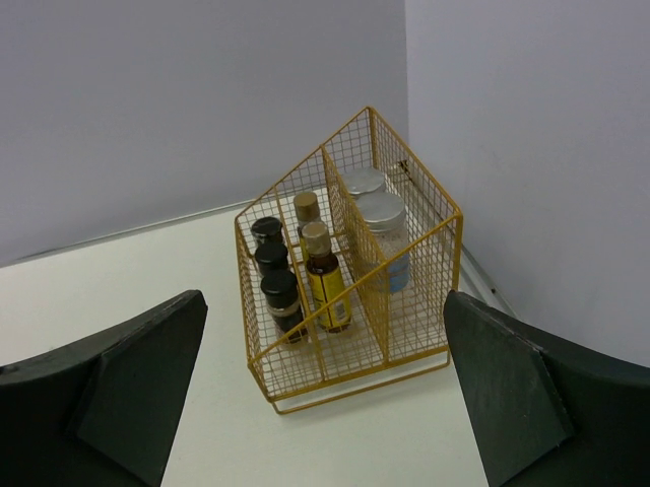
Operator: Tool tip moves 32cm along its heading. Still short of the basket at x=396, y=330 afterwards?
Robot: No
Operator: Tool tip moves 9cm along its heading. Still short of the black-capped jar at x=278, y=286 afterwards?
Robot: Yes
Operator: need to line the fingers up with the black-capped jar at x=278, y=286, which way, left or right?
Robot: Left
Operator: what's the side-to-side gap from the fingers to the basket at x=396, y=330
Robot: 95mm right
